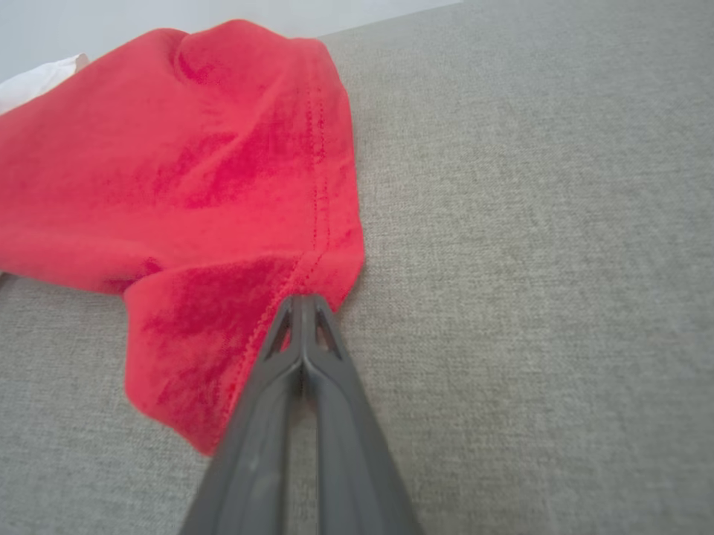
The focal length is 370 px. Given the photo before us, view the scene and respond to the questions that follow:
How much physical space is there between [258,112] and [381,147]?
5.2 centimetres

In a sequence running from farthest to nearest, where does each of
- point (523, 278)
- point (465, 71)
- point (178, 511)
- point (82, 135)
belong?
point (465, 71)
point (82, 135)
point (523, 278)
point (178, 511)

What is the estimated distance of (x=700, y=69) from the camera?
15.8cm

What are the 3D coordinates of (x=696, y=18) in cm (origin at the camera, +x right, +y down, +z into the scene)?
(16.9, -12.4, 18.7)

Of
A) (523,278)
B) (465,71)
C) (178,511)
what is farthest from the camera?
(465,71)

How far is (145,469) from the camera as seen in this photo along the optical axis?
0.097 meters

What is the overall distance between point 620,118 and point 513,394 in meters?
0.117

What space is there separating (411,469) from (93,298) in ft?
0.423

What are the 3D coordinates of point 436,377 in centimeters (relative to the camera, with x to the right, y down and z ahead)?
(2.1, 2.9, 10.0)

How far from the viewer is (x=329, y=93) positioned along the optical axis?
144 mm

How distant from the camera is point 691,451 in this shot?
0.084 metres

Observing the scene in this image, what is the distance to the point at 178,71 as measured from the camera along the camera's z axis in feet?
0.521

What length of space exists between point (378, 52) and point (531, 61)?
0.087 meters

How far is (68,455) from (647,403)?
0.160 m

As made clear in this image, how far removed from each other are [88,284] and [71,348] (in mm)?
31

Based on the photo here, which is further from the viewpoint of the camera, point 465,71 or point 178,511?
point 465,71

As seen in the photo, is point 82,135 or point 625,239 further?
point 82,135

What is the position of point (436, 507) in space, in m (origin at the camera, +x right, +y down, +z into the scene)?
(0.018, 0.054, 0.084)

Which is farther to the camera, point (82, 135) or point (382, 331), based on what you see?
point (82, 135)

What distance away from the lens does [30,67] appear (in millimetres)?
449

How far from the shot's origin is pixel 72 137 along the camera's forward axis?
0.140 m

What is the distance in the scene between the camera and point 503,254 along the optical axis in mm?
117

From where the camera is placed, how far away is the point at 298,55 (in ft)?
0.471
